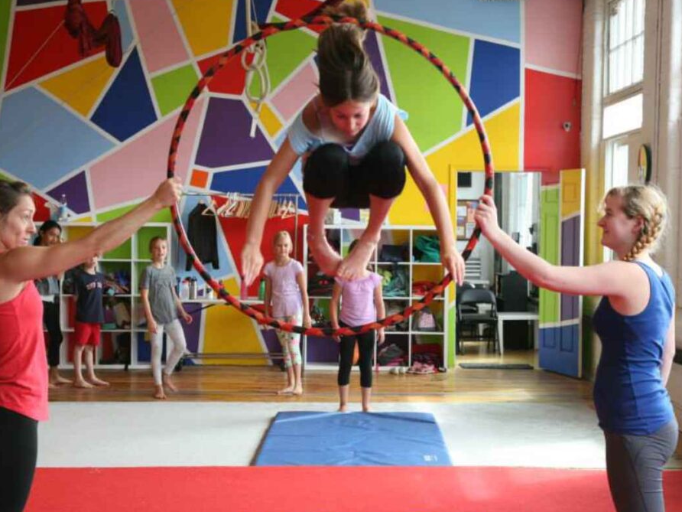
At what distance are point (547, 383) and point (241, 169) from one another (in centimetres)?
375

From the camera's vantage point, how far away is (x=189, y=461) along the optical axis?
4.63 m

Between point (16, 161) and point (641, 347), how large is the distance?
7.15 meters

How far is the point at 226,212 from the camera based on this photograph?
7.79 meters

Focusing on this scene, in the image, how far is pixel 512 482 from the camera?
4.09 m

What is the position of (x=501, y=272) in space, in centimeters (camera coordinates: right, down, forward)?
(219, 23, 1052)

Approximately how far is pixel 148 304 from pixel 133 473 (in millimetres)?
2287

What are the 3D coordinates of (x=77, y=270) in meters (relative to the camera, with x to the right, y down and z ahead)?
(-2.41, 0.13, 7.03)

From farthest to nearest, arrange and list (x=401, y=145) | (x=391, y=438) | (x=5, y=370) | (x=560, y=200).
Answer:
(x=560, y=200) > (x=391, y=438) > (x=401, y=145) > (x=5, y=370)

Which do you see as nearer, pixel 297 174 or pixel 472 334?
pixel 297 174

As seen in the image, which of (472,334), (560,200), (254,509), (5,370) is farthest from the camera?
(472,334)

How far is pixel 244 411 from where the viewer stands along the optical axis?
237 inches

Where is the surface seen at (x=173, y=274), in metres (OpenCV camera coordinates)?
(-1.44, 0.16, 6.65)

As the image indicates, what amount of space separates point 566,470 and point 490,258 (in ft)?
21.6

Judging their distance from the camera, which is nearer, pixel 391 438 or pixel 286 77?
pixel 391 438

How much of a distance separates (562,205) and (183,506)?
5.45 meters

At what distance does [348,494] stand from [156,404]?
2.81m

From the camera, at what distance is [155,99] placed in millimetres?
7996

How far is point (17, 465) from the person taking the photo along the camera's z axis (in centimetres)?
231

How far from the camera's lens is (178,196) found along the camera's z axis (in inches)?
91.4

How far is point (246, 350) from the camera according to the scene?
821 centimetres

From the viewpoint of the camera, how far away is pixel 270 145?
8059 millimetres

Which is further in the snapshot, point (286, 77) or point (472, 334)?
point (472, 334)
